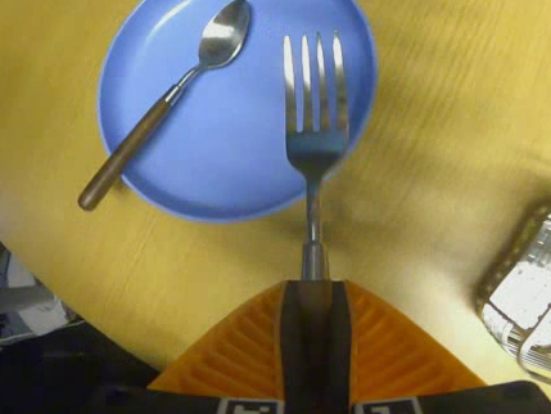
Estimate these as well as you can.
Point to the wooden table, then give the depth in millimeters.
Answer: column 515, row 70, 229 millimeters
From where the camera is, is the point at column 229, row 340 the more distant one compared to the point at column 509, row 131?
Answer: Nope
